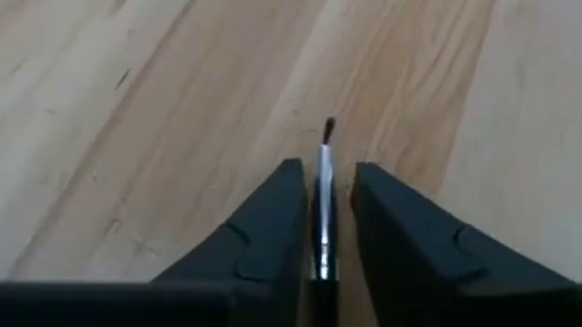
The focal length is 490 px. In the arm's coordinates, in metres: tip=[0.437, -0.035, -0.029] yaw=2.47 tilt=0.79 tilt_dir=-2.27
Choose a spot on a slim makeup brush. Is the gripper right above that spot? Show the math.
Slim makeup brush: at (326, 196)
Where the gripper would land: (332, 187)
Offset right in the picture ~ -0.004 m
Offset up in the picture ~ -0.008 m
Picture right, in the arm's axes = (cos(yaw), sin(yaw)) = (cos(2.47), sin(2.47)) = (-0.783, 0.622)
Picture up, in the arm's axes = (-sin(yaw), cos(yaw)) = (-0.622, -0.783)
Move = offset right * picture right + offset up * picture up = -0.004 * (-0.783, 0.622) + (-0.008) * (-0.622, -0.783) = (0.008, 0.004) m
New position = tip + move = (0.437, -0.035) + (0.008, 0.004) = (0.445, -0.031) m
Distance to move = sqrt(0.008**2 + 0.004**2) = 0.009 m
Lined up (within 0.02 m)? 0.009 < 0.02, so yes
